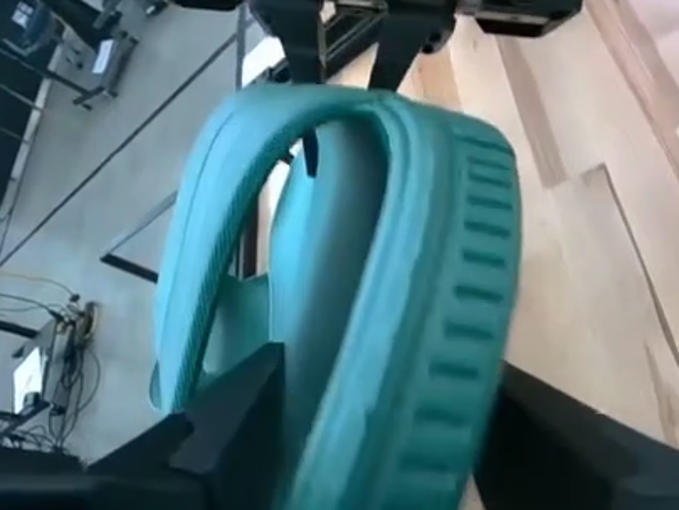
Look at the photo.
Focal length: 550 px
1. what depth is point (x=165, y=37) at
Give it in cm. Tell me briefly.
From the lens, point (x=165, y=37) is about 365.6 centimeters away.
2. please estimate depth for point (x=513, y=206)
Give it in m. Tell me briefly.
Seen from the camera, point (x=513, y=206) lies at a depth of 0.082 meters.
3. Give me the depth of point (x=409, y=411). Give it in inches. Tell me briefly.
The distance between the lens and point (x=409, y=411) is 2.8 inches.
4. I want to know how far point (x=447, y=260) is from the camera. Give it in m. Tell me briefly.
From where the picture was taken, point (x=447, y=260) is about 0.076 meters away.
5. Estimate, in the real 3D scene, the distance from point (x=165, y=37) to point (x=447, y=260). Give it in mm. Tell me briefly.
From point (x=165, y=37) to point (x=447, y=260) it is 4046 millimeters.
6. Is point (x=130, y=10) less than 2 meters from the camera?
Nope
